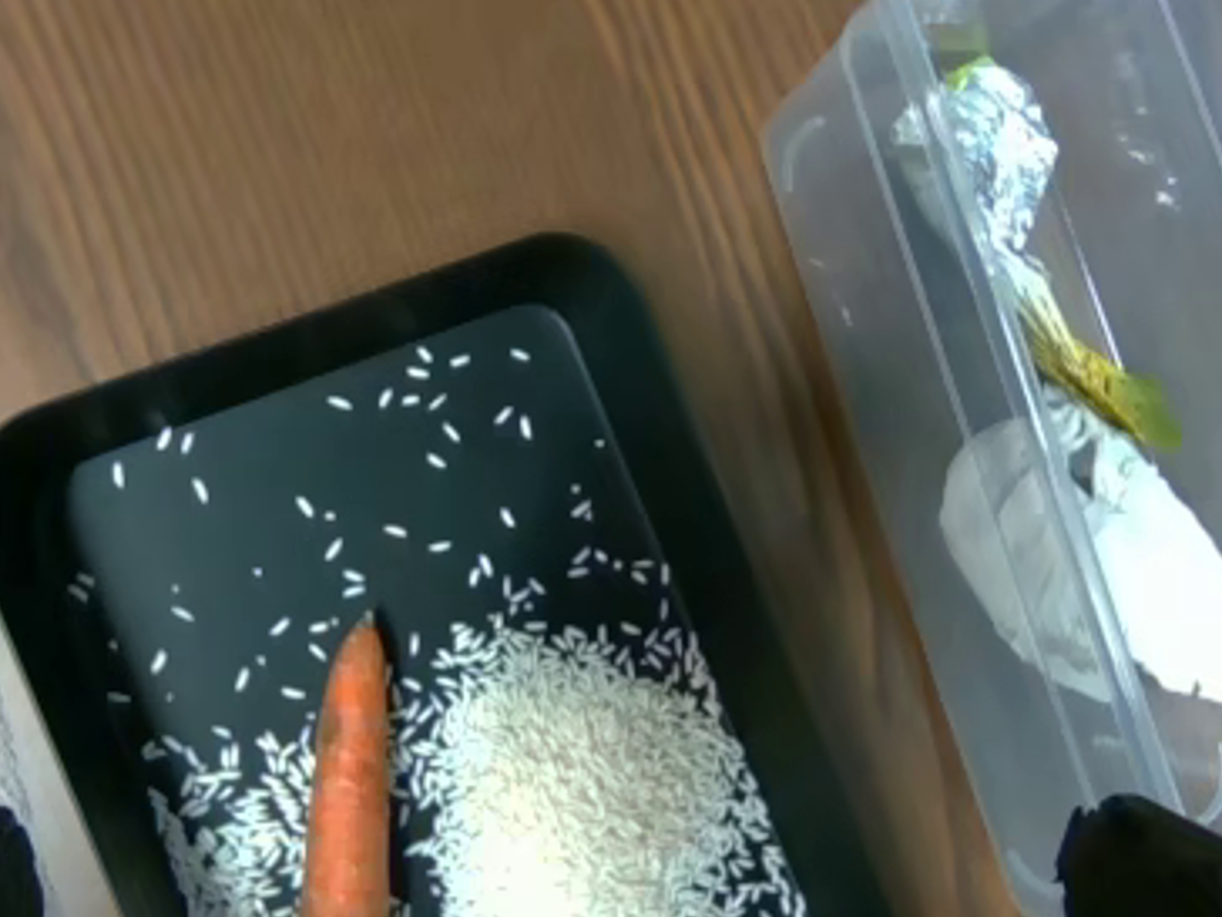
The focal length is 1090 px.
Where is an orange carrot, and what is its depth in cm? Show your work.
Pixel: (330, 911)
Edge pixels: (307, 843), (386, 854)
Size in the image = √((386 − 307)² + (854 − 843)²) = 80 px
Physical size ≈ 2.2 cm
Distance = focal length × physical size / size in the image = 1090 × 2.2 / 80 = 30.0 cm
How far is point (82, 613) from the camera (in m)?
0.304
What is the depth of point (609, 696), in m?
0.337
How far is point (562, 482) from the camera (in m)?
0.341
